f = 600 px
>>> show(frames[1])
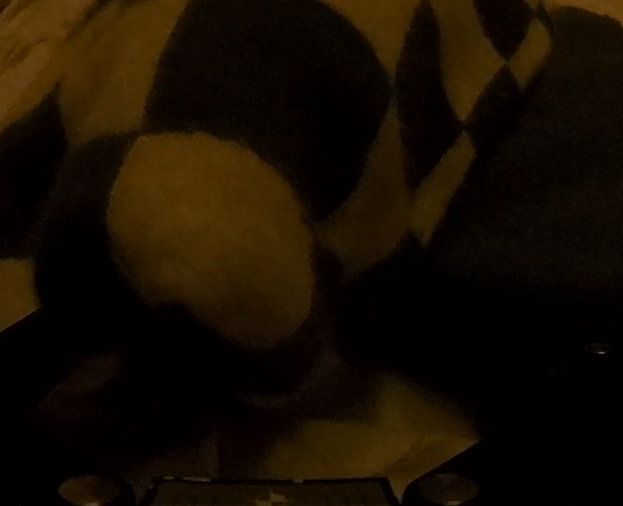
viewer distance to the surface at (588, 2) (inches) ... 18.8
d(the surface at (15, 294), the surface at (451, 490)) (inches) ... 4.8
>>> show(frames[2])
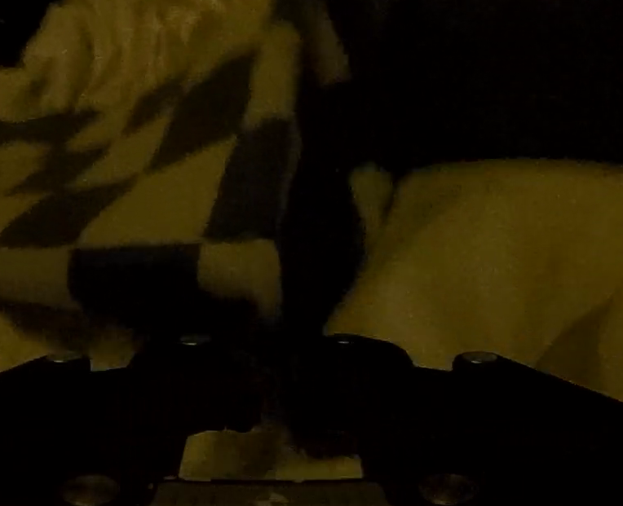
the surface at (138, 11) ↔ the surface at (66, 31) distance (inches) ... 3.2
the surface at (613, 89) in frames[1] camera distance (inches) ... 9.9
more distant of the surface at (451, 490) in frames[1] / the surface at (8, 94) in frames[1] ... surface at (8, 94) in frames[1]
